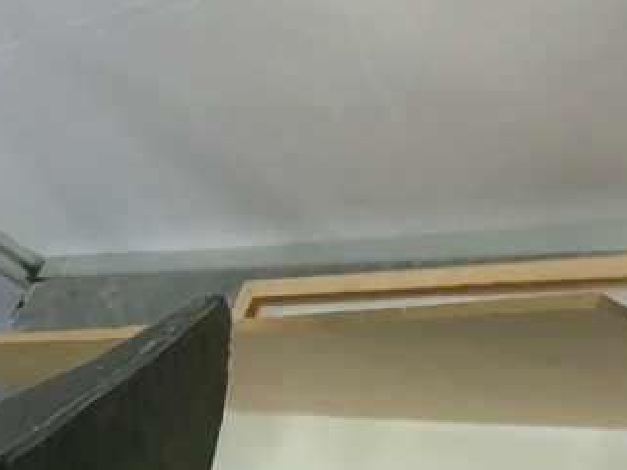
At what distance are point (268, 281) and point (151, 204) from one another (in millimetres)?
127

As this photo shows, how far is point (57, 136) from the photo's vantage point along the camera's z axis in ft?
2.230

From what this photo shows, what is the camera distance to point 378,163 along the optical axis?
55.6cm

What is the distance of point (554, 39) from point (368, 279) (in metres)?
0.245

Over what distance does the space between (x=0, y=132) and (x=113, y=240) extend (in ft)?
0.482

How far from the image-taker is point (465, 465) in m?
0.478

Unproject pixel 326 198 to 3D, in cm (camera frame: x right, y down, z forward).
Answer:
(1.1, -2.7, 61.7)

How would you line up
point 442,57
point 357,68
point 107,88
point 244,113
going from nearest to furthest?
point 442,57 < point 357,68 < point 244,113 < point 107,88

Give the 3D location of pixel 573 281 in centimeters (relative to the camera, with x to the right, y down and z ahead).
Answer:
(16.0, 2.9, 49.8)

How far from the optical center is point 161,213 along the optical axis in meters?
0.727

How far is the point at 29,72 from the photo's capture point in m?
0.617

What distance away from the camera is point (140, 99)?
0.597 m

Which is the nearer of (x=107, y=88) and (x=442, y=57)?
(x=442, y=57)

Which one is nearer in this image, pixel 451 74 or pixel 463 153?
pixel 451 74

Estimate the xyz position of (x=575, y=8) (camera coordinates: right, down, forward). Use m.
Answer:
(0.128, -0.111, 0.391)

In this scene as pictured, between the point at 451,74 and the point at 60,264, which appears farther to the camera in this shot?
the point at 60,264

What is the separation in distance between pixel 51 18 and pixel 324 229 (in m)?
0.238

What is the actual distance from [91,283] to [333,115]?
0.389m

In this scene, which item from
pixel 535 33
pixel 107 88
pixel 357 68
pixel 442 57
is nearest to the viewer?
pixel 535 33

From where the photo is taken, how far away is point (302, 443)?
563mm

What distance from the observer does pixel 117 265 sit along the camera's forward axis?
827 millimetres

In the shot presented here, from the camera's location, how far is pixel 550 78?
1.432 feet

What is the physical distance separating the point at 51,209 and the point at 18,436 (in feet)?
2.424
